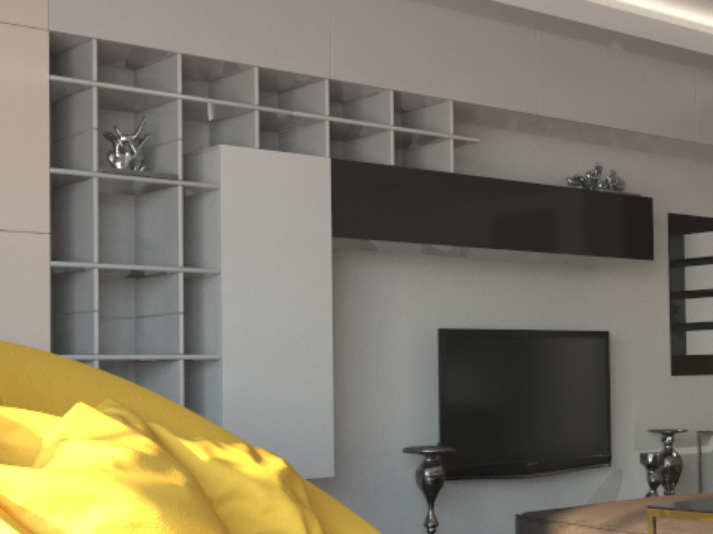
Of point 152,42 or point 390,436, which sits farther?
point 390,436

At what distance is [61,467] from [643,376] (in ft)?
15.6

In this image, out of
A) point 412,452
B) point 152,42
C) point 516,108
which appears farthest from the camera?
point 516,108

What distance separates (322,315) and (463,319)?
1.10 m

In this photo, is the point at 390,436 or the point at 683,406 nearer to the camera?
the point at 390,436

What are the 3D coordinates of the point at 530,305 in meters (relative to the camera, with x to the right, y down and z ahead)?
(0.86, 0.19, 6.49)

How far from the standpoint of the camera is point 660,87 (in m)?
6.59

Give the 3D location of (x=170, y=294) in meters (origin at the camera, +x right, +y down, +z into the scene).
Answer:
(-0.67, 0.11, 5.04)

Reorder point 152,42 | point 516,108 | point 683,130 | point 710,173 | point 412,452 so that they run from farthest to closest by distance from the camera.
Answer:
point 710,173, point 683,130, point 516,108, point 412,452, point 152,42

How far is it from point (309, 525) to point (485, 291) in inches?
124

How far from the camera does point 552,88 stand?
6152 millimetres

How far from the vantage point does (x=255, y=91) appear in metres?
5.24

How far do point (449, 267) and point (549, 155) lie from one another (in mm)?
890

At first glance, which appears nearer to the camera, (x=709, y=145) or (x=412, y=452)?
(x=412, y=452)

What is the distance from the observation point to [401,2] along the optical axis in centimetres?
568

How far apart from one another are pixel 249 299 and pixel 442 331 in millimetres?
1153

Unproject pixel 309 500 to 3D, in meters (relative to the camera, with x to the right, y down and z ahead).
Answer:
(-0.13, 0.65, 3.69)

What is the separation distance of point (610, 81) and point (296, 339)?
7.26ft

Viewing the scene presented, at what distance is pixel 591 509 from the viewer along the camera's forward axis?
4.55m

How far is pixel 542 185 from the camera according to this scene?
6.07 metres

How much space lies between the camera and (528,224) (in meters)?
6.00

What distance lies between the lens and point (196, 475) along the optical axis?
329 cm

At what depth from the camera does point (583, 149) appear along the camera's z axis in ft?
22.2
